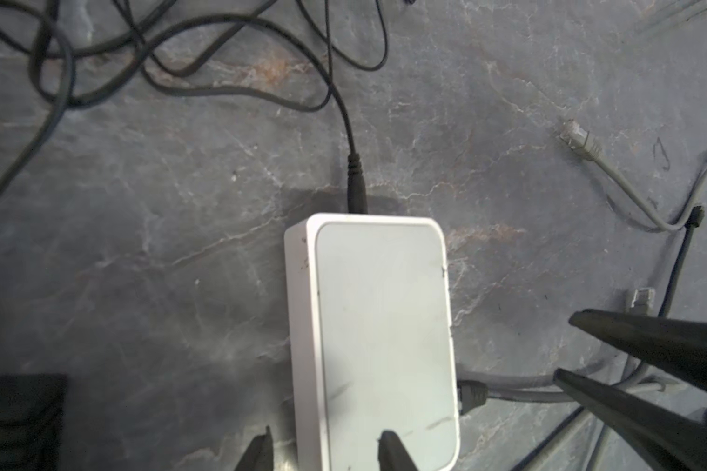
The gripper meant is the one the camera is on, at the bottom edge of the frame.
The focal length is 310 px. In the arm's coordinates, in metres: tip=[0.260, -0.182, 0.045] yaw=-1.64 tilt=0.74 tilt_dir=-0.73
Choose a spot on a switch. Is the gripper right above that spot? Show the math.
Switch: pixel (378, 348)
Going straight down, the gripper lands at: (274, 421)
Offset right in the image ≈ 0.032 m
Offset up in the image ≈ 0.026 m
Image right, in the arm's axes = (cos(yaw), sin(yaw)) = (cos(-1.64), sin(-1.64)) = (-0.069, -0.998)
Image up, in the arm's axes = (-sin(yaw), cos(yaw)) = (0.998, -0.069)
Move = offset right × image right + offset up × image up = 0.032 × (-0.069, -0.998) + 0.026 × (0.998, -0.069) = (0.024, -0.034) m
Goal = tip + move = (0.260, -0.182) + (0.024, -0.034) = (0.284, -0.216) m
Distance to move = √(0.024² + (-0.034)²) = 0.042 m
Lined up (within 0.02 m)? 0.042 ≥ 0.02, so no
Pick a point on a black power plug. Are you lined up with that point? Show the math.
Black power plug: pixel (357, 189)
Going straight down, the gripper lands at: (274, 421)
Offset right in the image ≈ 0.034 m
Offset up in the image ≈ 0.090 m
Image right, in the arm's axes = (cos(yaw), sin(yaw)) = (cos(-1.64), sin(-1.64)) = (-0.069, -0.998)
Image up, in the arm's axes = (-sin(yaw), cos(yaw)) = (0.998, -0.069)
Move = offset right × image right + offset up × image up = 0.034 × (-0.069, -0.998) + 0.090 × (0.998, -0.069) = (0.087, -0.040) m
Goal = tip + move = (0.260, -0.182) + (0.087, -0.040) = (0.347, -0.222) m
Distance to move = √(0.087² + (-0.040)²) = 0.096 m
Lined up (within 0.02 m)? 0.096 ≥ 0.02, so no
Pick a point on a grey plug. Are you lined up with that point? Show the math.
Grey plug: pixel (474, 393)
Going straight down, the gripper lands at: (274, 421)
Offset right in the image ≈ 0.103 m
Offset up in the image ≈ 0.000 m
Image right, in the arm's axes = (cos(yaw), sin(yaw)) = (cos(-1.64), sin(-1.64)) = (-0.069, -0.998)
Image up, in the arm's axes = (-sin(yaw), cos(yaw)) = (0.998, -0.069)
Move = offset right × image right + offset up × image up = 0.103 × (-0.069, -0.998) + 0.000 × (0.998, -0.069) = (-0.007, -0.103) m
Goal = tip + move = (0.260, -0.182) + (-0.007, -0.103) = (0.253, -0.285) m
Distance to move = √((-0.007)² + (-0.103)²) = 0.103 m
Lined up (within 0.02 m)? 0.103 ≥ 0.02, so no
